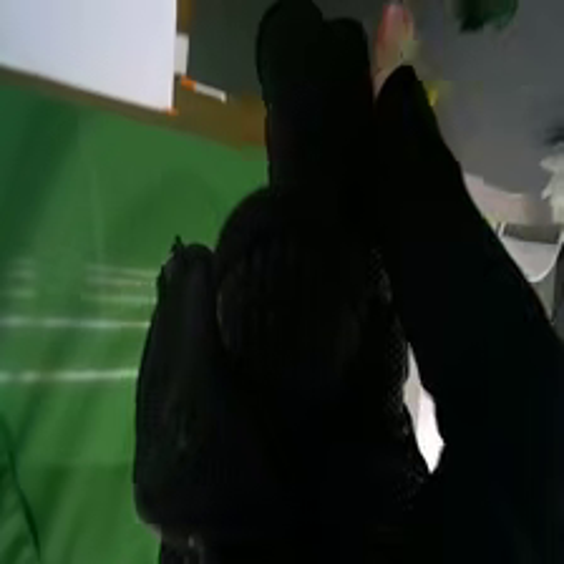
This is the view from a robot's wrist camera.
depth reading for the spot at (101, 419): 117 centimeters.
distance camera to the spot at (21, 371): 104 centimeters.
the spot at (89, 250) depth (from camera): 110 centimeters.
distance from camera to the spot at (180, 187): 122 centimeters.
